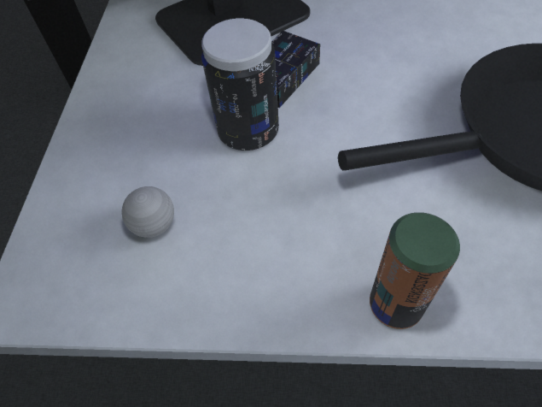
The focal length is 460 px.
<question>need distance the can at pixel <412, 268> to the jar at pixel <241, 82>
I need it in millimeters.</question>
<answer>266 mm</answer>
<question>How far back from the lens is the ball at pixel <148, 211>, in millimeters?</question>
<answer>481 mm</answer>
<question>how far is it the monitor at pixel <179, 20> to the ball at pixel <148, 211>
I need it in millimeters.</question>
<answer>399 mm</answer>
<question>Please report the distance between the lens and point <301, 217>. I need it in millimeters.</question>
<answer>527 mm</answer>
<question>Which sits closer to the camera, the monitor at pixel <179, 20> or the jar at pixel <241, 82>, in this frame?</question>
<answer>the jar</answer>
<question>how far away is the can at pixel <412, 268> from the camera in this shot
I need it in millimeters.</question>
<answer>345 mm</answer>
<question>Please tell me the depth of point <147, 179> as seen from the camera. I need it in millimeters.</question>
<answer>569 mm</answer>
